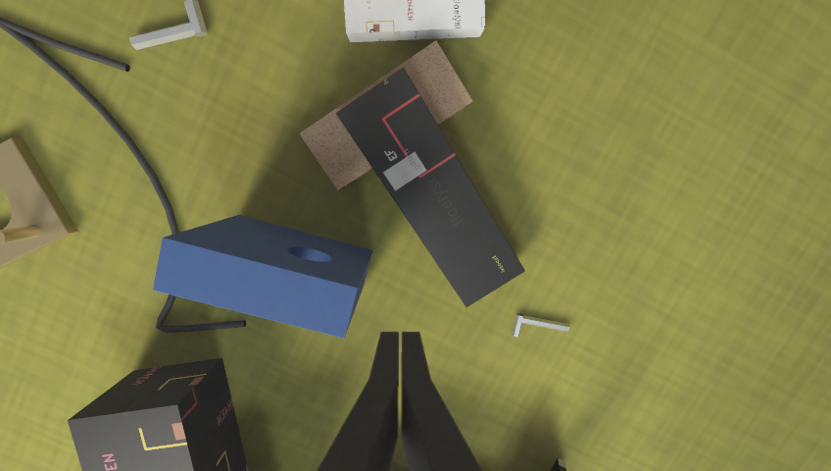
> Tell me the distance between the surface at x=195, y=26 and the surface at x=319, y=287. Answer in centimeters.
18
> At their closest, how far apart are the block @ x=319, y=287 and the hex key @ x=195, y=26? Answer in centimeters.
11
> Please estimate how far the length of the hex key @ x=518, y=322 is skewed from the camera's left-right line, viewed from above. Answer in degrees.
11
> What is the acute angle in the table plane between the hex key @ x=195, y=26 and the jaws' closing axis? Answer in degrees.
14
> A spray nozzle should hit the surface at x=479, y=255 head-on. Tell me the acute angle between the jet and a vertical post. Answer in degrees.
9
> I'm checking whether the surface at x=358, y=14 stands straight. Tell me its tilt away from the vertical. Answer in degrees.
90
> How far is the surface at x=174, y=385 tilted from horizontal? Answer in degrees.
90
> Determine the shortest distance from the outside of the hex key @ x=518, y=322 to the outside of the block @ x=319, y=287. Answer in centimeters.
10
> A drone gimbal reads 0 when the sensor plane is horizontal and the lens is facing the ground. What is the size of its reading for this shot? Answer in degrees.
9
